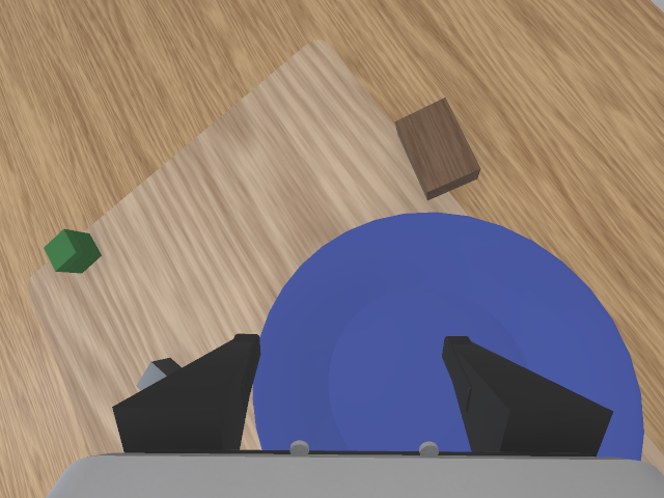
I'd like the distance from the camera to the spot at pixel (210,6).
Its depth is about 14.0 inches.

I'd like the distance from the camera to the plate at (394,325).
Its depth is about 10.7 inches.

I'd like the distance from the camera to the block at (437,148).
Its depth is about 10.3 inches.

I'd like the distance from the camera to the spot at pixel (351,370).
Its depth is about 10.9 inches.

